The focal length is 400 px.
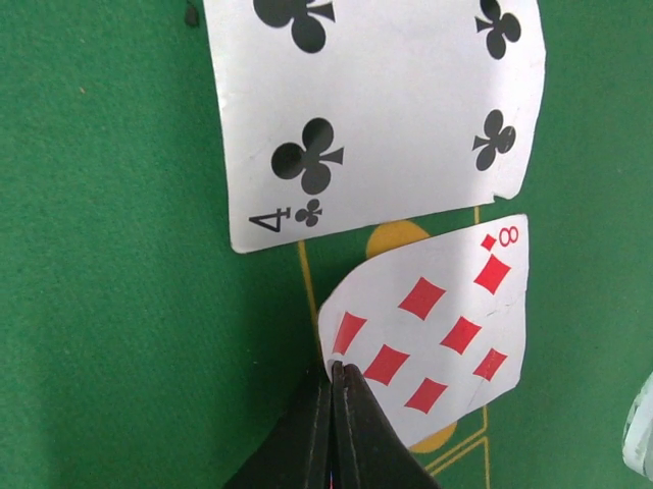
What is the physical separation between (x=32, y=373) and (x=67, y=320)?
0.010m

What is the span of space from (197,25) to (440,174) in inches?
2.47

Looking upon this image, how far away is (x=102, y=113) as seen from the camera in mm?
65

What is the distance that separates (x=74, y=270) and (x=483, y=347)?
0.111 metres

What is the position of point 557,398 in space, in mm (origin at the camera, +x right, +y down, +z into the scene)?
(91, 60, 154)

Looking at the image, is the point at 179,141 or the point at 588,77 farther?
the point at 588,77

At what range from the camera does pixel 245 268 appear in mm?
82

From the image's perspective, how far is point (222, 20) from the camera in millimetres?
69

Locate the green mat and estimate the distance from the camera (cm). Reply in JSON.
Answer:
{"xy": [112, 255], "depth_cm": 7.0}

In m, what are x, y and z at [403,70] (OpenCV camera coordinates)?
(0.017, -0.038, 0.087)

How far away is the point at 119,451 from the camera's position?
0.077 meters

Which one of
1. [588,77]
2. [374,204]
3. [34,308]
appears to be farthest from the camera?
[588,77]

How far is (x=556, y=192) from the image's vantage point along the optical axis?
0.129 metres

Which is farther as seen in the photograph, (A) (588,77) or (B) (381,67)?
(A) (588,77)

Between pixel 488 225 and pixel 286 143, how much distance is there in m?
0.066

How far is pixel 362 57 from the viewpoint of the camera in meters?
0.082

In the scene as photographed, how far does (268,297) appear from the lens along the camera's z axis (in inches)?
3.39

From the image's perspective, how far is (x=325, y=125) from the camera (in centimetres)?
8.1
